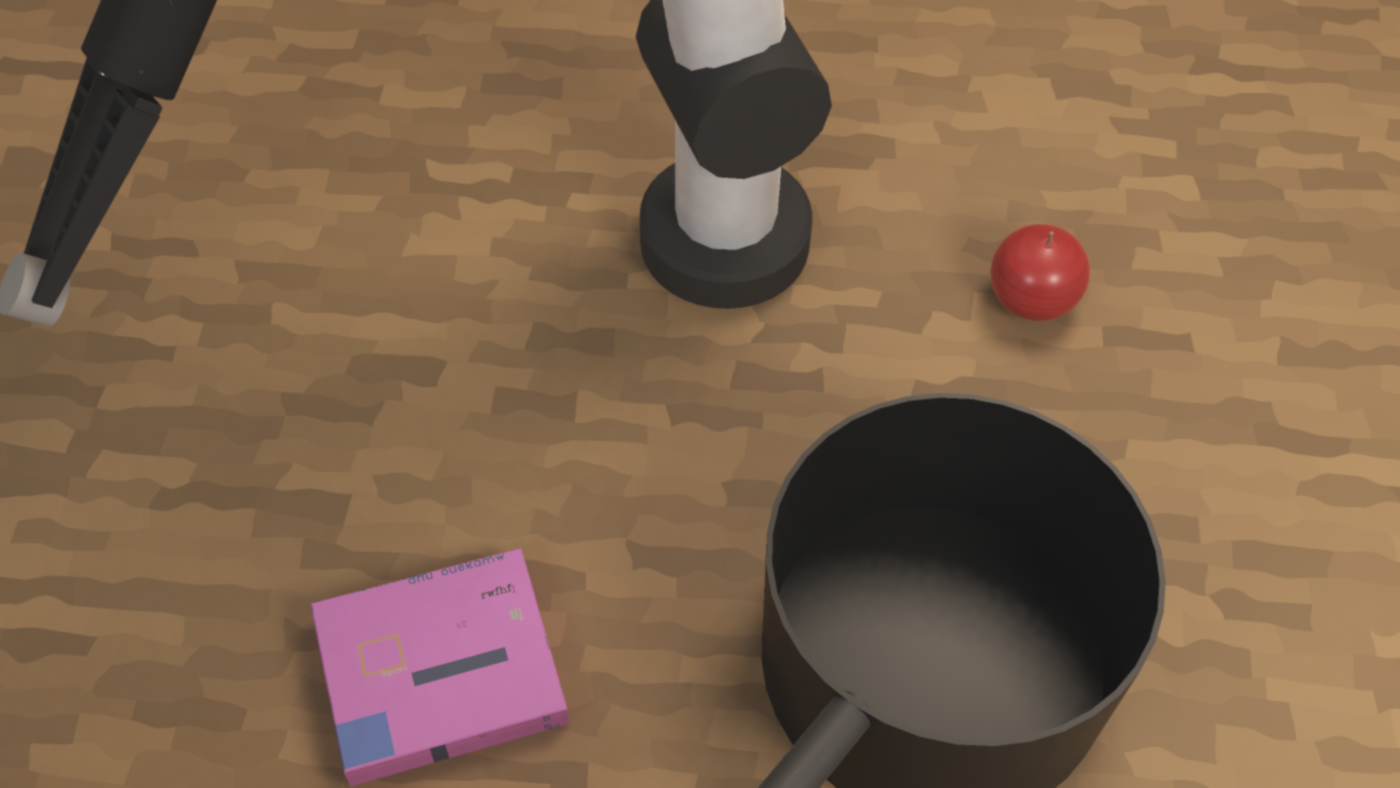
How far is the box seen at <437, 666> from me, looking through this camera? 0.872 m
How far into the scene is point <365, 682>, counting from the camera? 0.867 m
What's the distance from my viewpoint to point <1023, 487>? 0.909 m
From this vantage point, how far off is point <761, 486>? 0.965 m
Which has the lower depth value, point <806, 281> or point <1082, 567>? Point <1082, 567>
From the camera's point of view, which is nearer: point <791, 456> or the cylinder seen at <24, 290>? The cylinder seen at <24, 290>
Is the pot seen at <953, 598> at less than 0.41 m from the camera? Nope
